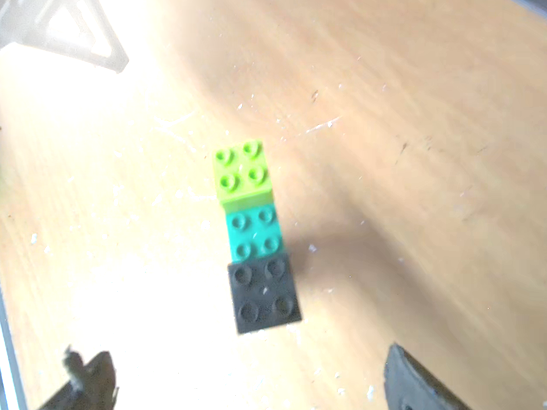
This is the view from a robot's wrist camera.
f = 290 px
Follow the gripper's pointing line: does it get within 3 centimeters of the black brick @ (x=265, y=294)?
yes
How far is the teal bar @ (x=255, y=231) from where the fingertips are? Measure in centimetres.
7.9 centimeters
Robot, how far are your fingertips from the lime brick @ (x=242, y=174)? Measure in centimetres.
9.6 centimeters
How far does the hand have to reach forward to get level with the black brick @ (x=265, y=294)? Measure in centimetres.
4.5 centimeters
